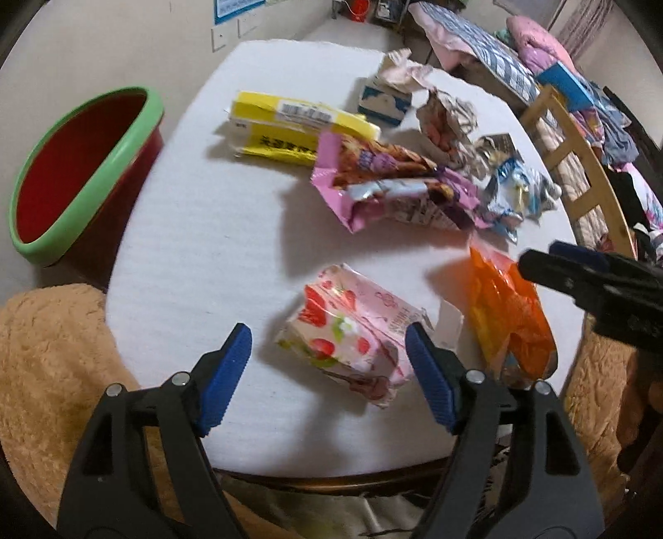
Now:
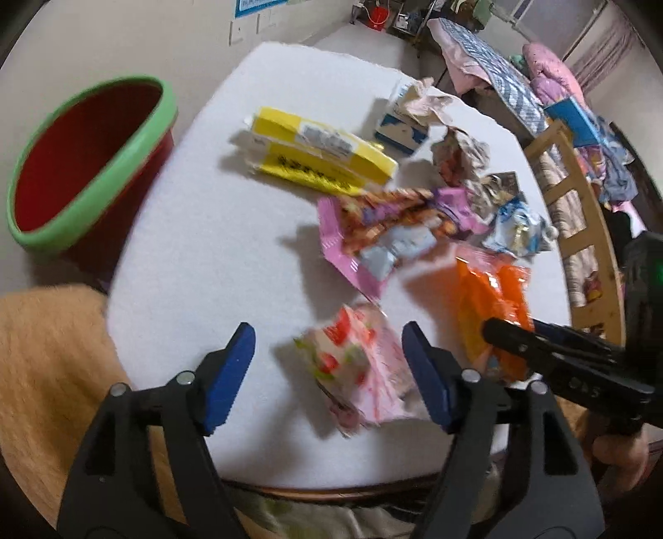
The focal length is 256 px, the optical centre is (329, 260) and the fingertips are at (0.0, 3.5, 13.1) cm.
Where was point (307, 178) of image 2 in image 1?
[291, 153]
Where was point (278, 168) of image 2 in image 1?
[262, 149]
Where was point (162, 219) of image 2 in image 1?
[154, 211]
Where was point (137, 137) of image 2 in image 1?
[125, 140]
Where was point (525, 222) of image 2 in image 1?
[524, 182]
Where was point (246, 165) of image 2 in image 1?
[231, 150]
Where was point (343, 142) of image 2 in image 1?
[321, 114]
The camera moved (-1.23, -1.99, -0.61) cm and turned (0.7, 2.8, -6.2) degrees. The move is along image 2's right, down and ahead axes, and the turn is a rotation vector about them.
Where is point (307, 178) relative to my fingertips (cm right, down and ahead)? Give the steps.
Match in image 1: (291, 153)
Lens distortion: too large to triangulate
Estimated depth: about 19.3 cm
Right of the camera: about -1.8 cm
Down from the camera: about -6.4 cm
Offset = (right, down, depth) - fingertips = (-1.8, -6.4, 19.3) - (0.0, 3.5, 13.1) = (-1.8, -9.9, 6.2) cm
Between the fingers? no
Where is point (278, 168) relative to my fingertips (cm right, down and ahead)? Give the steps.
Match in image 1: (262, 149)
Lens distortion: too large to triangulate
Estimated depth: about 19.2 cm
Right of the camera: about -4.1 cm
Down from the camera: about -7.3 cm
Offset = (right, down, depth) - fingertips = (-4.1, -7.3, 19.2) - (0.0, 3.5, 13.1) = (-4.1, -10.8, 6.1) cm
Between the fingers? no
